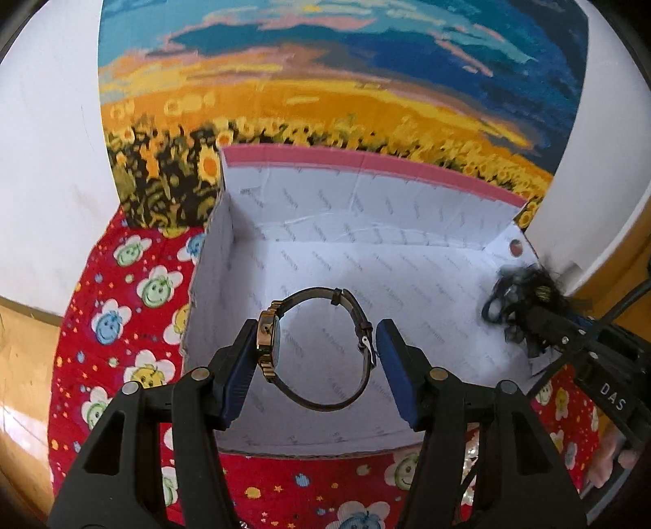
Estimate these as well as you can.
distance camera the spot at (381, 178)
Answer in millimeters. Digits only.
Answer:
174
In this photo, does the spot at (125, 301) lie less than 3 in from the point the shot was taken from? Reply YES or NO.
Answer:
NO
